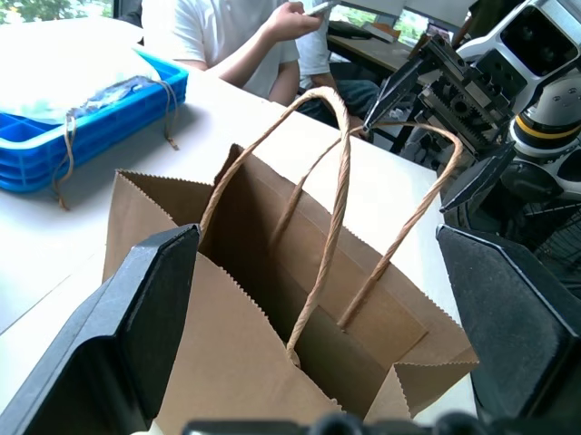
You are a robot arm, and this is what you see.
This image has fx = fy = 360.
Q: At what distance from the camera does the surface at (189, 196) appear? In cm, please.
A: 25.1
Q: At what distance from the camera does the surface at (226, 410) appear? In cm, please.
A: 17.4
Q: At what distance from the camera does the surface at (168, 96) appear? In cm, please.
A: 53.3
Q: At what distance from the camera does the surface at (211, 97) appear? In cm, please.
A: 69.3
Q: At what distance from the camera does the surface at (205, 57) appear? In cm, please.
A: 82.4
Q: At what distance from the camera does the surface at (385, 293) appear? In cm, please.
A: 21.6
